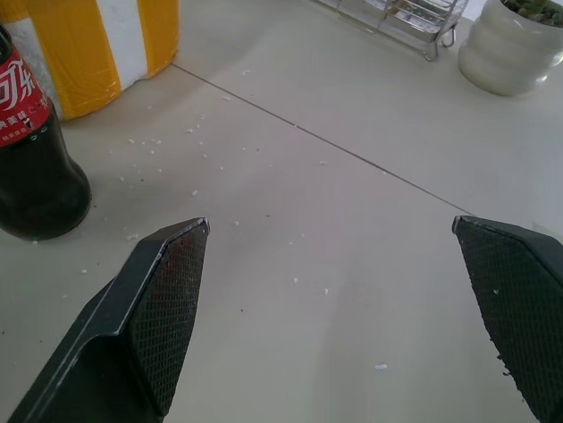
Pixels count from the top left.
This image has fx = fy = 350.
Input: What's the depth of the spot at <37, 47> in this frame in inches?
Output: 8.6 in
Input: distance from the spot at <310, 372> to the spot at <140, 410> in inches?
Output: 6.1 in
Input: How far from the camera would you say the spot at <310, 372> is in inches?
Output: 8.0 in
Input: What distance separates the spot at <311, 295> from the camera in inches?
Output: 9.2 in
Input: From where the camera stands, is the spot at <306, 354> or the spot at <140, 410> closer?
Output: the spot at <140, 410>
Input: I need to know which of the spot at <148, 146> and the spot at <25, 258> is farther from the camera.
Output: the spot at <148, 146>
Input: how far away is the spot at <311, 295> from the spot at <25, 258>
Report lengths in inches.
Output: 7.1 in
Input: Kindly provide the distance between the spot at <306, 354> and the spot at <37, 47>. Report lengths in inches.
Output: 10.0 in
